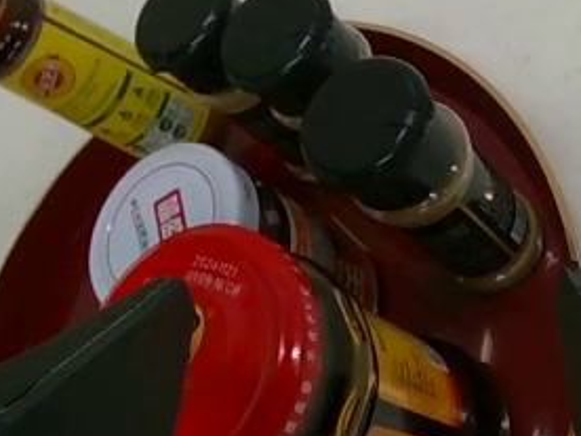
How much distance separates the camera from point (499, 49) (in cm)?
34.2

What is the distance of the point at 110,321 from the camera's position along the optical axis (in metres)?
0.123

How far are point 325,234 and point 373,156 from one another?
94 millimetres

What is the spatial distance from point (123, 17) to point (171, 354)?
0.399 meters

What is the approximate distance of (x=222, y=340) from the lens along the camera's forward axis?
18.6 centimetres

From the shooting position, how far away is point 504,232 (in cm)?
27.2

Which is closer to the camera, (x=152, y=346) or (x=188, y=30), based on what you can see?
(x=152, y=346)

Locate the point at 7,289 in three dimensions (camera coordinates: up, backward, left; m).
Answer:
(-0.035, -0.431, 0.138)

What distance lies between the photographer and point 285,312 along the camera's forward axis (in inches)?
7.11

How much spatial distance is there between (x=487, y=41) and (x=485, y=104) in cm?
4.9

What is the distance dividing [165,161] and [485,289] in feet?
0.398

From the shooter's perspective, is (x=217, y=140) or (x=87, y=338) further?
(x=217, y=140)

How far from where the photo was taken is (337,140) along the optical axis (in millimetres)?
230

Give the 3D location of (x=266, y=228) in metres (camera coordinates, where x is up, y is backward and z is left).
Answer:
(-0.003, -0.264, 0.007)

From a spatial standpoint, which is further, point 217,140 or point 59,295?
point 59,295

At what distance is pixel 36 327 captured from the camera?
43.5 centimetres

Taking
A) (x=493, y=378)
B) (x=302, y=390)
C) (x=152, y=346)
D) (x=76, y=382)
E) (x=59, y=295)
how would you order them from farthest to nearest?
(x=59, y=295)
(x=493, y=378)
(x=302, y=390)
(x=152, y=346)
(x=76, y=382)

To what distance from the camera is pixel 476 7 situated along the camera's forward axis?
1.174 ft

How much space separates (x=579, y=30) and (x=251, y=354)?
217 millimetres

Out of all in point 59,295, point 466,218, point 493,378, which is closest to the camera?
point 466,218

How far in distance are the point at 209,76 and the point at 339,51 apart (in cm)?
5.6

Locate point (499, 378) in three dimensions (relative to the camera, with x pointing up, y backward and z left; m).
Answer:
(-0.056, -0.286, -0.073)

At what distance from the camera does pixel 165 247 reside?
0.678 ft
